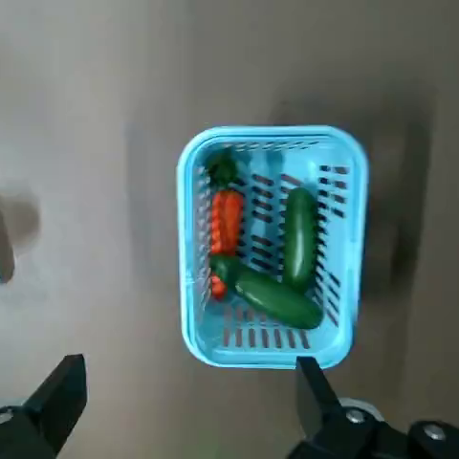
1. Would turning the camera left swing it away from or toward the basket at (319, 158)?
away from
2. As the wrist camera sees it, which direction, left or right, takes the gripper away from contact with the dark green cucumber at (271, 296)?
left
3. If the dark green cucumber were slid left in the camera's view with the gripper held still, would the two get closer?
yes
